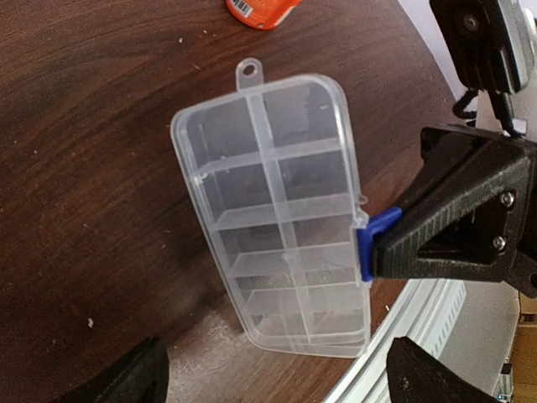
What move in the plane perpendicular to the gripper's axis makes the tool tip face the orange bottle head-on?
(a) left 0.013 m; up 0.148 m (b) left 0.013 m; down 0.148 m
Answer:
(a)
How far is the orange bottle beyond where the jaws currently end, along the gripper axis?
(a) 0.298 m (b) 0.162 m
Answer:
(b)
